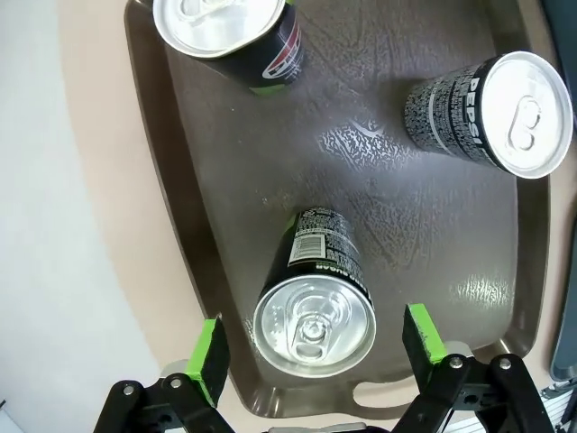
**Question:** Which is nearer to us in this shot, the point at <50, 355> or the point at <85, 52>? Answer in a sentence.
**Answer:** The point at <85, 52> is in front.

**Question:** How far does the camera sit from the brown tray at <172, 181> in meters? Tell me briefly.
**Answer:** Somewhere near 0.218 m.

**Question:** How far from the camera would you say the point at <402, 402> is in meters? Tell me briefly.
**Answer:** Roughly 0.277 m.

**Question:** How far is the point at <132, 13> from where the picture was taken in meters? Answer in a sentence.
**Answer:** The point at <132, 13> sits about 0.174 m away.

